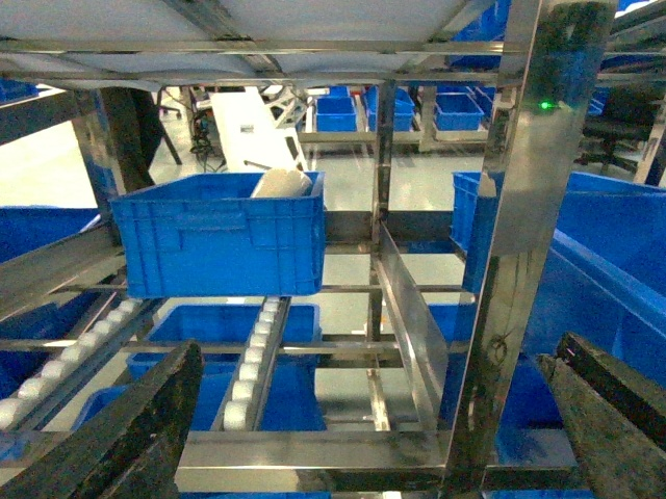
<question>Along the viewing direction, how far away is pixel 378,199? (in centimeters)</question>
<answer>Approx. 104.1 cm.</answer>
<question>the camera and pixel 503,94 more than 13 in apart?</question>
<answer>No.</answer>
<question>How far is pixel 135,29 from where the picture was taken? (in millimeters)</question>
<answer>Approx. 379 mm.</answer>
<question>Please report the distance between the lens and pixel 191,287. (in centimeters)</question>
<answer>Approx. 67.2 cm.</answer>
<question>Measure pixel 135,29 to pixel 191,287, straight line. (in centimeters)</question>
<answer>Approx. 39.0 cm.</answer>
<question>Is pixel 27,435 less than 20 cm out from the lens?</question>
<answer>No.</answer>
